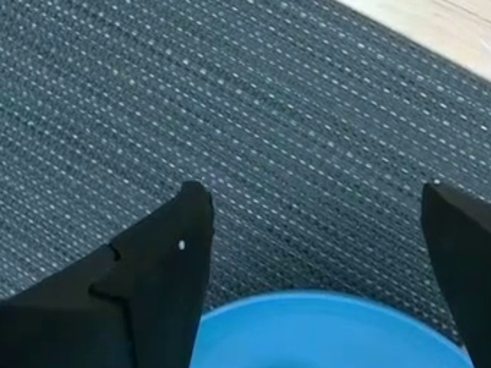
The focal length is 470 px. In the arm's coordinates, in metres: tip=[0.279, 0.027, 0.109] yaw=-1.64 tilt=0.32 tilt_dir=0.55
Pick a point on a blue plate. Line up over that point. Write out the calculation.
Blue plate: at (296, 334)
Where the gripper would land: (345, 133)
Error right in the image ≈ -0.021 m
Error up in the image ≈ -0.100 m
Image right, in the arm's axes = (cos(yaw), sin(yaw)) = (cos(-1.64), sin(-1.64)) = (-0.069, -0.998)
Image up, in the arm's axes = (-sin(yaw), cos(yaw)) = (0.998, -0.069)
Move = error right × image right + error up × image up = -0.021 × (-0.069, -0.998) + (-0.100) × (0.998, -0.069) = (-0.098, 0.028) m
Goal = tip + move = (0.279, 0.027) + (-0.098, 0.028) = (0.181, 0.055) m
Length of the move = √((-0.098)² + 0.028²) = 0.102 m
Lined up before the move (within 0.02 m)? 0.102 ≥ 0.02, so no
